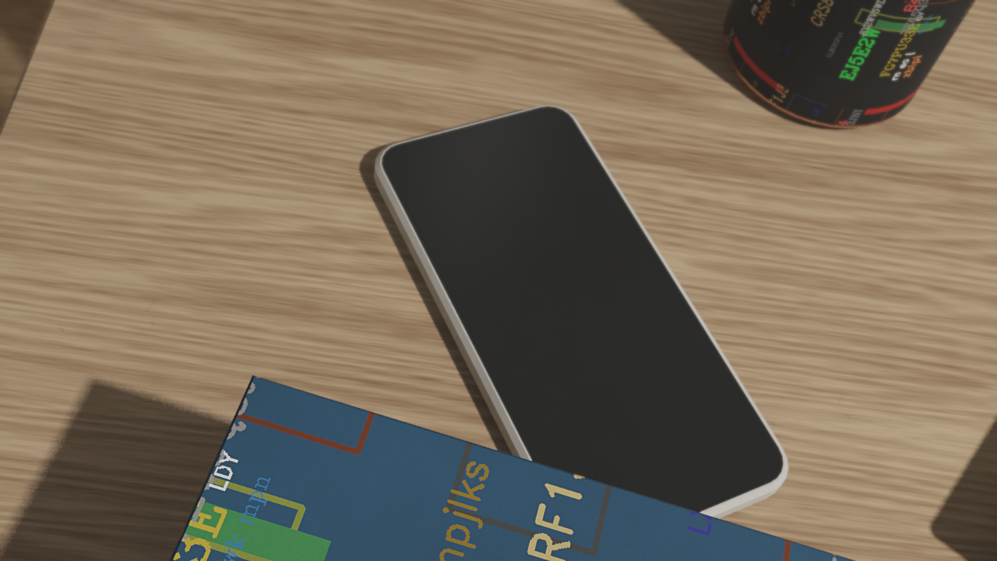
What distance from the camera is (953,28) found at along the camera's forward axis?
1.274 feet

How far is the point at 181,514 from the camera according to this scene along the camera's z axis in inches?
12.03

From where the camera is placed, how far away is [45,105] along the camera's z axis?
37.2 cm

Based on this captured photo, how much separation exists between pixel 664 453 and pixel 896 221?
0.132 meters

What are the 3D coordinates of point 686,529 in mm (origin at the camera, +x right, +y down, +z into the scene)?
(41, 54, 258)

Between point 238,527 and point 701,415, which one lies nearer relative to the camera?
point 238,527

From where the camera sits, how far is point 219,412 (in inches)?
12.71

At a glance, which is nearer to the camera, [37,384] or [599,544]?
[599,544]

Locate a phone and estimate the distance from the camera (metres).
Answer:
[575, 314], 0.348 metres

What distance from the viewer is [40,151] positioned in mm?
362

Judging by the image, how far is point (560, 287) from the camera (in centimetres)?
35.3

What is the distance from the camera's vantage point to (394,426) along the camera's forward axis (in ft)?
0.855

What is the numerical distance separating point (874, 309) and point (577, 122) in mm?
113

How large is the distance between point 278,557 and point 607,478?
0.357 feet

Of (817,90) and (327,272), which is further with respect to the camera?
(817,90)

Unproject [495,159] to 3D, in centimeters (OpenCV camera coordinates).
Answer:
(-0.1, -3.9, 37.7)

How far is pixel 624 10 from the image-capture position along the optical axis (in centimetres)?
43.6

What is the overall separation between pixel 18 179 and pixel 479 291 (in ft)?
0.470
